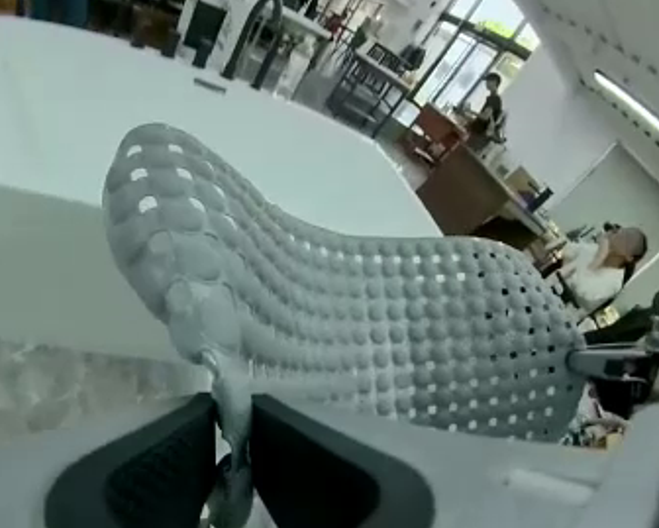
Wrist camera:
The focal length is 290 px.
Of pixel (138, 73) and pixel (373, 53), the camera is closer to pixel (138, 73).
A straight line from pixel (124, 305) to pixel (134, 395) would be 1.1 ft long.
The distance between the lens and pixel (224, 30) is 6.5 ft.
